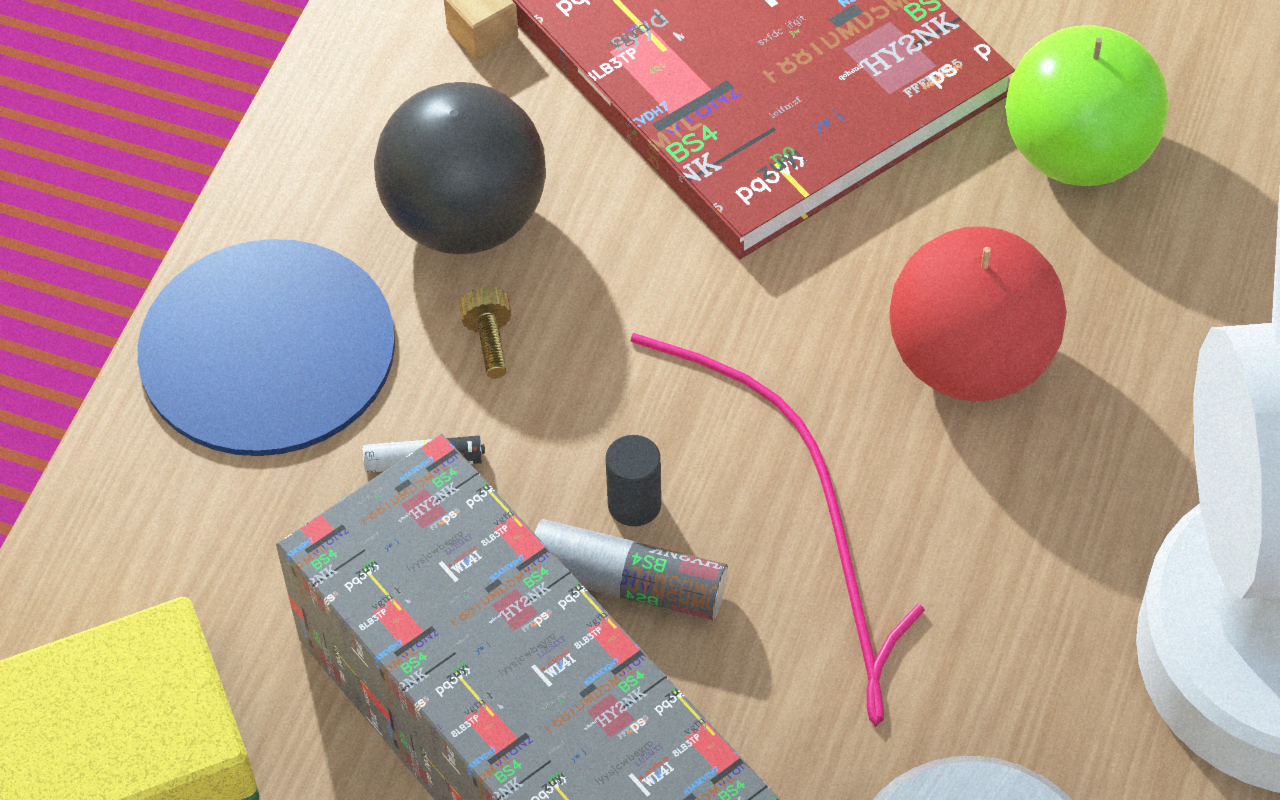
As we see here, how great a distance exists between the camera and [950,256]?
102.8 centimetres

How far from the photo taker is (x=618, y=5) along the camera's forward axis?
1155 mm

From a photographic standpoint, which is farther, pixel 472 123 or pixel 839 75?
pixel 839 75

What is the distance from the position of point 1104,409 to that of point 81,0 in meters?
1.128

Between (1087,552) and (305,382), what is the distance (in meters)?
0.301

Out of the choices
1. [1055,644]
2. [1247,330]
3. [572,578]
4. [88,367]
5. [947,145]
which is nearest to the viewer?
[1247,330]

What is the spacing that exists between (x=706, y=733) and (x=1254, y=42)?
16.79 inches

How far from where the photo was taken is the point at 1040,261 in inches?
40.67

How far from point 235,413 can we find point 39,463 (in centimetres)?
74.9

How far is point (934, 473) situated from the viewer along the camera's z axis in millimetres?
1045

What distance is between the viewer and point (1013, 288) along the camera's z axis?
1.019 metres

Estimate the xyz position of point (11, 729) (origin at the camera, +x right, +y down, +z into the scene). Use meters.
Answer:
(-0.214, 0.112, 0.952)

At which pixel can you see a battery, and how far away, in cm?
[637,570], 100.1 cm

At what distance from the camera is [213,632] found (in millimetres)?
1013

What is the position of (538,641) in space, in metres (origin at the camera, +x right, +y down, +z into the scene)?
(-0.034, 0.080, 0.929)

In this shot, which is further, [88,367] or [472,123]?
[88,367]

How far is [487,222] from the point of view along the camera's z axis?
106.5 cm

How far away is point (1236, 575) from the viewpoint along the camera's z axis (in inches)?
34.72
